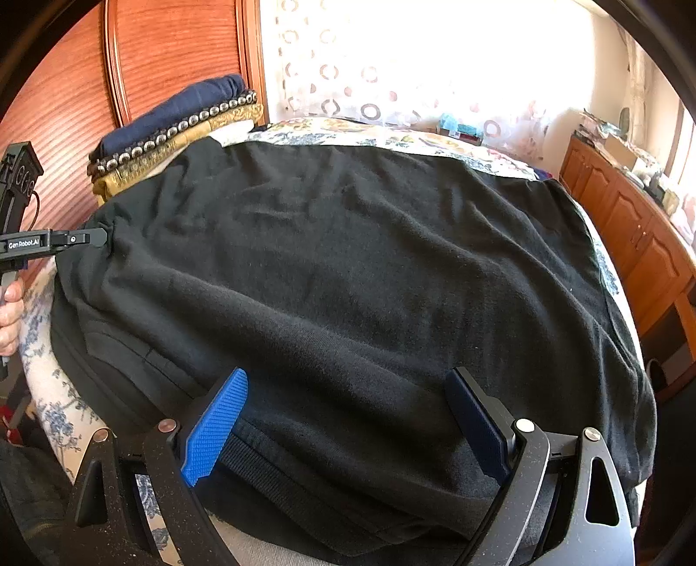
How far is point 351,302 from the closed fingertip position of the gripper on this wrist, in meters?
0.036

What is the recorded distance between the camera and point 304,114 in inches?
67.87

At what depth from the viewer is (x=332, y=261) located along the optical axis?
0.165 meters

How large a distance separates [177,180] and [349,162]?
189mm

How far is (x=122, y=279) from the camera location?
152 millimetres

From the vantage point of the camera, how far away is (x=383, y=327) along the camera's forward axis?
13.6 cm

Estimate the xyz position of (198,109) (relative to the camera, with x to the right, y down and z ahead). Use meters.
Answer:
(-0.207, -0.258, 0.266)

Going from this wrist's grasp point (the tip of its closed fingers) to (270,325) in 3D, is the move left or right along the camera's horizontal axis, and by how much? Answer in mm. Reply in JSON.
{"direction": "left", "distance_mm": 38}

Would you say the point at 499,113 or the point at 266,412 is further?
the point at 499,113

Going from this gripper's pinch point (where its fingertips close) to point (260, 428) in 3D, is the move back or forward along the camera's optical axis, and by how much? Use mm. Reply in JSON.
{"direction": "back", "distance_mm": 26}

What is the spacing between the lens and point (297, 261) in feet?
0.543

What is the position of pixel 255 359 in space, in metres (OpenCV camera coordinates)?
(-0.044, 0.030, 0.121)

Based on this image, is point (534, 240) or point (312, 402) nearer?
point (312, 402)

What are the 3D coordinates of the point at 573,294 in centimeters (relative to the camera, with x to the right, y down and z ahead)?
(15.3, -0.1, 13.7)

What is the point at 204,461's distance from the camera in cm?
6.6

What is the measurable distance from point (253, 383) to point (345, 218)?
5.08 inches

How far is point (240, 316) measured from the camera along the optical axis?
129 mm

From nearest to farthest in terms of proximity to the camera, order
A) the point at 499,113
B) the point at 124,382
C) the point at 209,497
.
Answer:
1. the point at 209,497
2. the point at 124,382
3. the point at 499,113

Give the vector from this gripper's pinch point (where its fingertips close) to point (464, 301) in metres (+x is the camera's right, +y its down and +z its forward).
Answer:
(0.064, -0.033, 0.013)

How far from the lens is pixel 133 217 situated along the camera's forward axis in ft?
0.649

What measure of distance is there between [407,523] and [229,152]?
372 millimetres

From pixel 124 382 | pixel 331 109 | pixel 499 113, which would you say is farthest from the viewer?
pixel 331 109

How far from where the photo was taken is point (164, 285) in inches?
5.69

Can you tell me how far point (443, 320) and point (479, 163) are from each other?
3.484 feet

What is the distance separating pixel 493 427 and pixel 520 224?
16.8cm

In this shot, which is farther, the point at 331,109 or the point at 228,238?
the point at 331,109

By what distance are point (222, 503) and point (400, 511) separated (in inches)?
2.90
